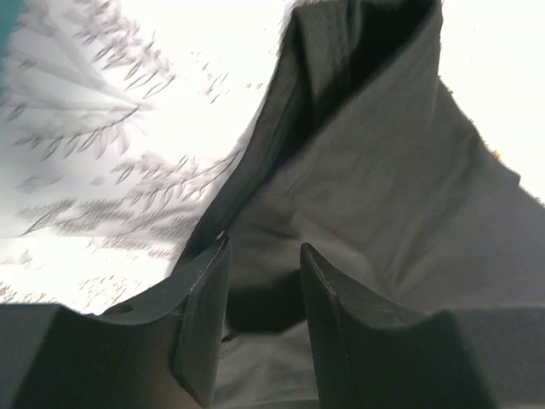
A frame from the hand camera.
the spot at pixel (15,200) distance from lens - 4.4 in
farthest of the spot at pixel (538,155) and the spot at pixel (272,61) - The spot at pixel (538,155)
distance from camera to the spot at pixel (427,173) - 6.3 in
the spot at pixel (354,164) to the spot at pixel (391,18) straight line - 2.1 in
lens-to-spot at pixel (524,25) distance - 5.1 in
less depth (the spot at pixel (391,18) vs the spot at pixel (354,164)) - The spot at pixel (391,18)
